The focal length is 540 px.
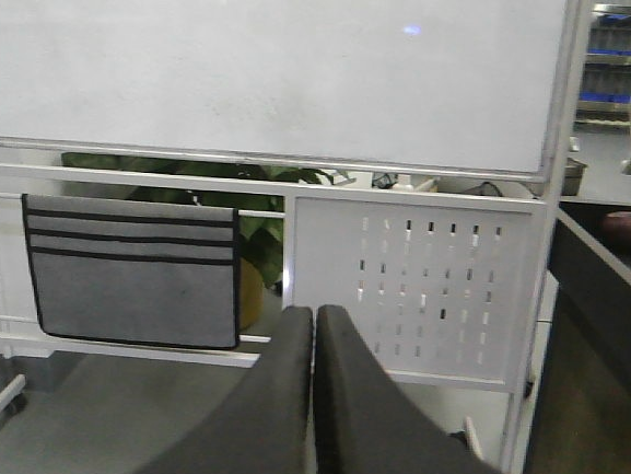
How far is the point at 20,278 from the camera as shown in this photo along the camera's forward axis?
1464 millimetres

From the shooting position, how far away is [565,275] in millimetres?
917

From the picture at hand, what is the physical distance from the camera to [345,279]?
3.391 feet

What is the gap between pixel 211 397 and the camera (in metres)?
1.66

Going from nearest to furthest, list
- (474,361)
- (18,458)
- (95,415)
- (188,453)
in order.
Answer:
(188,453)
(474,361)
(18,458)
(95,415)

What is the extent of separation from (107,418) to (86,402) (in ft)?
0.34

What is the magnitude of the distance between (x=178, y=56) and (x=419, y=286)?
1.900 feet

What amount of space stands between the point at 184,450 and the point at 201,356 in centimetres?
108.5

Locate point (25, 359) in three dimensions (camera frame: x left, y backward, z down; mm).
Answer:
(835, -1591, 352)

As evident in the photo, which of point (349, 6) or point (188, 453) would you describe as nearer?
point (188, 453)

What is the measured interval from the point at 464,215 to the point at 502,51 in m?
0.27

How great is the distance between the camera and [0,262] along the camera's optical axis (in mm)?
1448

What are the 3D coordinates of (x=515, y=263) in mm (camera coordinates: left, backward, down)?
(-343, -938, 45)

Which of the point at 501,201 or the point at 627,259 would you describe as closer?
the point at 501,201

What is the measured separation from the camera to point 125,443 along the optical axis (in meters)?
1.46

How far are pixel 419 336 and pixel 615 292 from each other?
34.9cm

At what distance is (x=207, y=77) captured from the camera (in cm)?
92.7

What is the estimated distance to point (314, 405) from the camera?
0.358 ft

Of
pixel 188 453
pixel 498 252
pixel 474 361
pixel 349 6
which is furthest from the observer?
pixel 474 361

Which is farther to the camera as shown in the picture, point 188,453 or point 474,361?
point 474,361

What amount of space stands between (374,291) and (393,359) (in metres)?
0.13

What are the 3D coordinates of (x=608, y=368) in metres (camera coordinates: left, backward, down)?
(-0.443, -0.838, 0.198)

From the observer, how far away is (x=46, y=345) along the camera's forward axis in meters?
1.11
